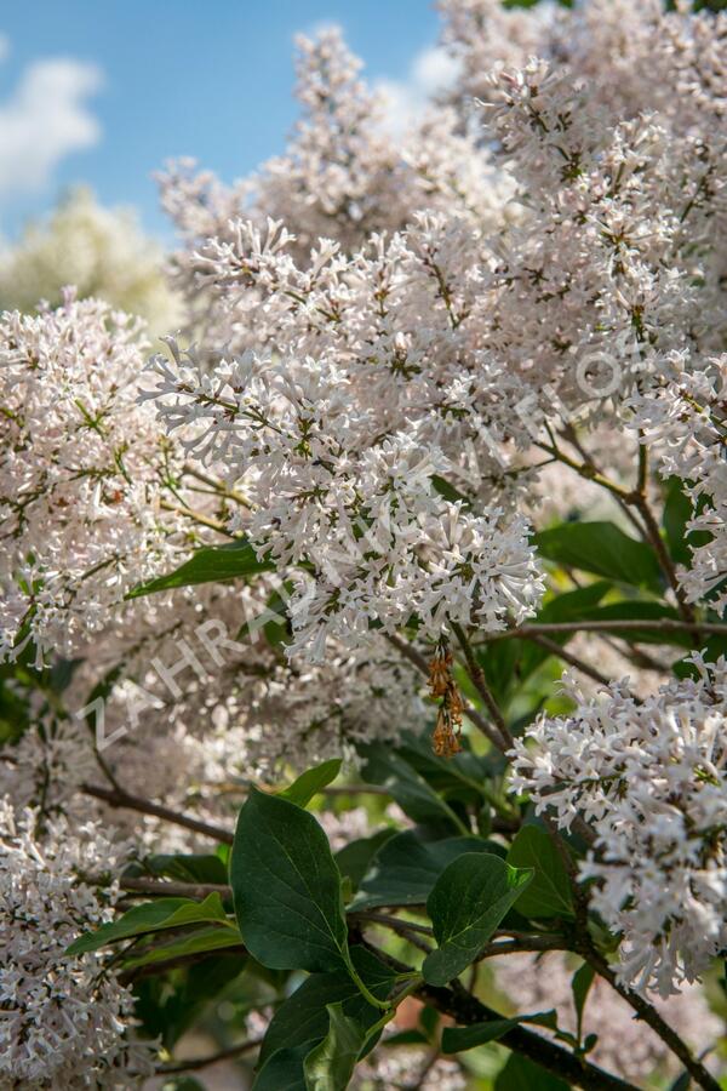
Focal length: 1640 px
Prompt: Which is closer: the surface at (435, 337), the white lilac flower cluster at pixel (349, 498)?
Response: The white lilac flower cluster at pixel (349, 498)

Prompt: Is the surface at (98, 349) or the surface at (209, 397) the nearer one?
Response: The surface at (209, 397)

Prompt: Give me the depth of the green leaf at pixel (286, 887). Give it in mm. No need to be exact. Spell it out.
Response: Five hundred seventy-three millimetres

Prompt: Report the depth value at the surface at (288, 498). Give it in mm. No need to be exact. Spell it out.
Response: Five hundred sixty-four millimetres

